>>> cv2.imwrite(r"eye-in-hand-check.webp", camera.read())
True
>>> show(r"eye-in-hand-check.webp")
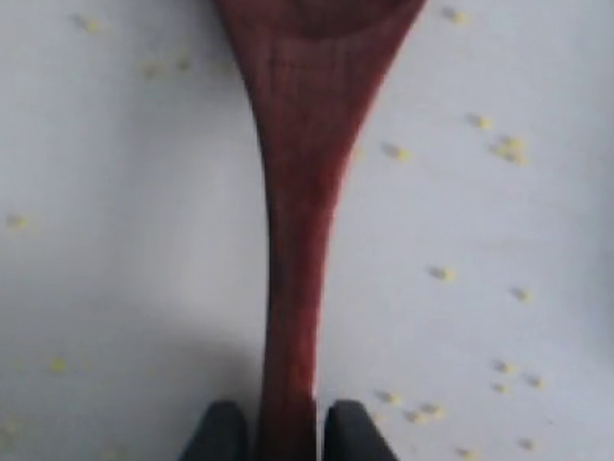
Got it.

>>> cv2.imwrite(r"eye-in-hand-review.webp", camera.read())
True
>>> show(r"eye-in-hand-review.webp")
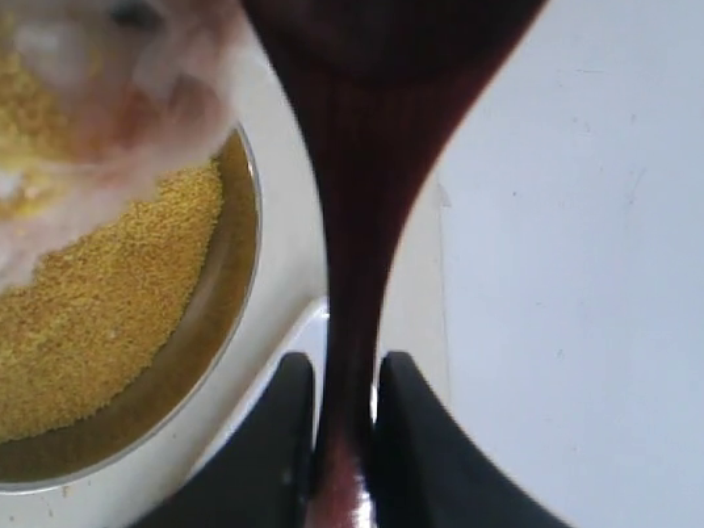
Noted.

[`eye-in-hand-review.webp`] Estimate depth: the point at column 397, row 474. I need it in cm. about 9.2 centimeters
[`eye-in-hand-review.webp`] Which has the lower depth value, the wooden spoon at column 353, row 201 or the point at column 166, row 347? the wooden spoon at column 353, row 201
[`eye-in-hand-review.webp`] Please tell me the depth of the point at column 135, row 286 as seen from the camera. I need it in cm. about 24.1 centimeters
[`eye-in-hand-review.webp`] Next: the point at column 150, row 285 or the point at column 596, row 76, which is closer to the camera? the point at column 150, row 285
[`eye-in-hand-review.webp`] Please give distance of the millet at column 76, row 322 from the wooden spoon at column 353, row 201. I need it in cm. about 16.4 centimeters
